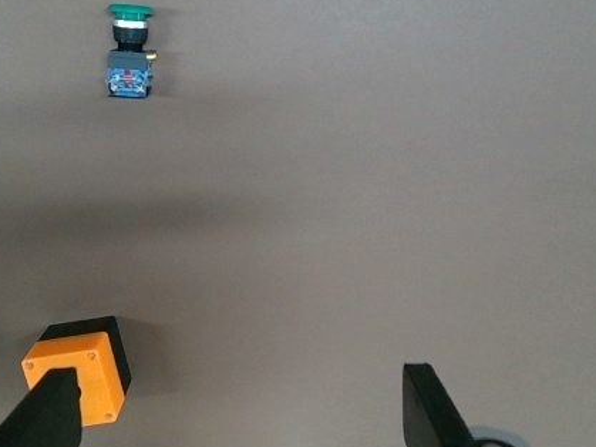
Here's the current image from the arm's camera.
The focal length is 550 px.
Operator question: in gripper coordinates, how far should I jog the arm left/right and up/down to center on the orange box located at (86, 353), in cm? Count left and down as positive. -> (+16.1, +14.1)
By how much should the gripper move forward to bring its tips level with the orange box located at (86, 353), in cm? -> 32.2
